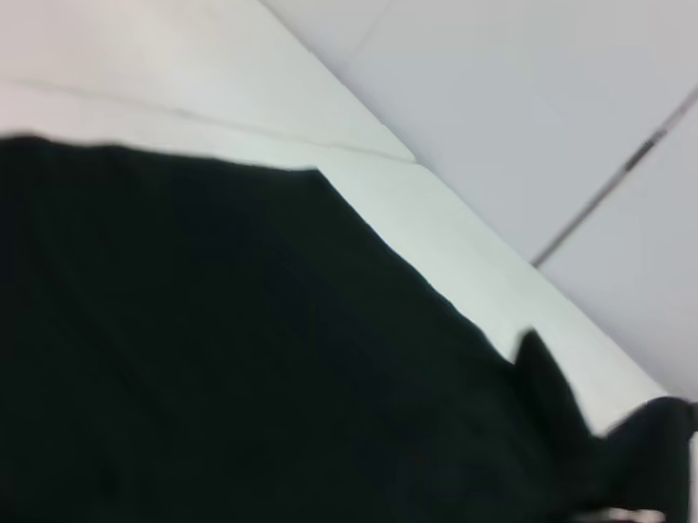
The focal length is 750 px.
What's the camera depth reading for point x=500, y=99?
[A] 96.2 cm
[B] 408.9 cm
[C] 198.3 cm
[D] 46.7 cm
A
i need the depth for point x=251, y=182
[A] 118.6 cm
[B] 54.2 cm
B
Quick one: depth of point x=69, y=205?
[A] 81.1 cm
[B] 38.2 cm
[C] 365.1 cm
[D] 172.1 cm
B
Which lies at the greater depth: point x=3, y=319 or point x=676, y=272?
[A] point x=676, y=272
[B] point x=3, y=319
A
